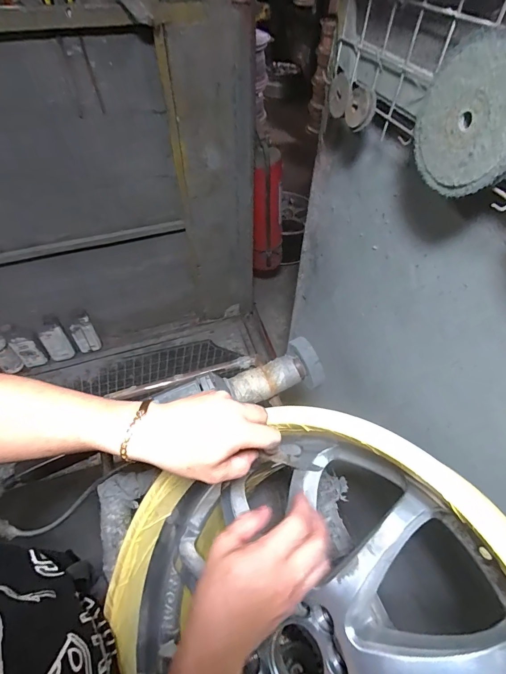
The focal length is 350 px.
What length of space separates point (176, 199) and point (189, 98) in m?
0.29

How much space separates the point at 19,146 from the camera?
960 mm

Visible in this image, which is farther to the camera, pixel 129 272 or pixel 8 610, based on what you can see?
pixel 129 272

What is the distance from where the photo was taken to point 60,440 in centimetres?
29.7

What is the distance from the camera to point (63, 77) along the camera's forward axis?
86.9 cm

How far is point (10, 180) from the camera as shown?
1.00 m

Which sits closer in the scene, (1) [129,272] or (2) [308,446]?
(2) [308,446]

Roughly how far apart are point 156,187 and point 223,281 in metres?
0.46

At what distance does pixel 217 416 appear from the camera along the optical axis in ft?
1.02

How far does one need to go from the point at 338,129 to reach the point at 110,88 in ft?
2.16

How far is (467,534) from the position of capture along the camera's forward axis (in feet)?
1.08

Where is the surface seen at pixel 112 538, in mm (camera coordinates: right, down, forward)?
(-201, 288, 497)

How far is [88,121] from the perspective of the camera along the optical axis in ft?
3.09

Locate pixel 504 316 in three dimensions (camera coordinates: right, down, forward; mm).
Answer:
(308, -25, 426)

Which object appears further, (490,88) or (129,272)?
(129,272)

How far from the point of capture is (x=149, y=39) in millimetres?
851

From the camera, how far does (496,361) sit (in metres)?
0.45

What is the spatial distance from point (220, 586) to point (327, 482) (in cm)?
31.3

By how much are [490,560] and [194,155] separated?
45.47 inches

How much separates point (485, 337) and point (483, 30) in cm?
32.8

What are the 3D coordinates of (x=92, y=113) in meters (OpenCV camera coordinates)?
(-0.436, -0.607, 0.947)

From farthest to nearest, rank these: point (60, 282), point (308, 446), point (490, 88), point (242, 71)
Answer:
point (60, 282)
point (242, 71)
point (308, 446)
point (490, 88)

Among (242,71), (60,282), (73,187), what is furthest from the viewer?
(60,282)
